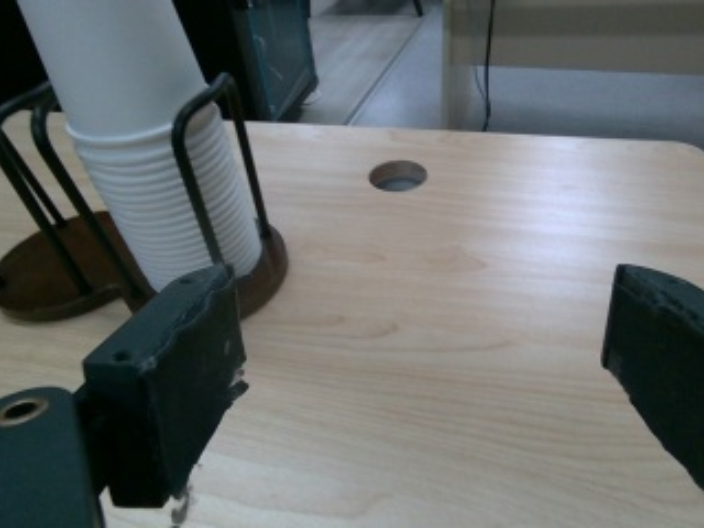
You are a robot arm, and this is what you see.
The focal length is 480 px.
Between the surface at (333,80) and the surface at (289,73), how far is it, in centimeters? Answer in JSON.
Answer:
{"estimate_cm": 49.1}
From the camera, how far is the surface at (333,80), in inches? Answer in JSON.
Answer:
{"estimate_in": 92.2}
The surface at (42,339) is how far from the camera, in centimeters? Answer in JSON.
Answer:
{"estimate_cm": 30.7}
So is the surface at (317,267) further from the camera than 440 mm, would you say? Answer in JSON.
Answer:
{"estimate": false}
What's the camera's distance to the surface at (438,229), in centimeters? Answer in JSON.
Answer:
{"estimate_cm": 34.3}
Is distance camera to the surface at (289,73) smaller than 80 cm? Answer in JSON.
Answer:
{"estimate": false}
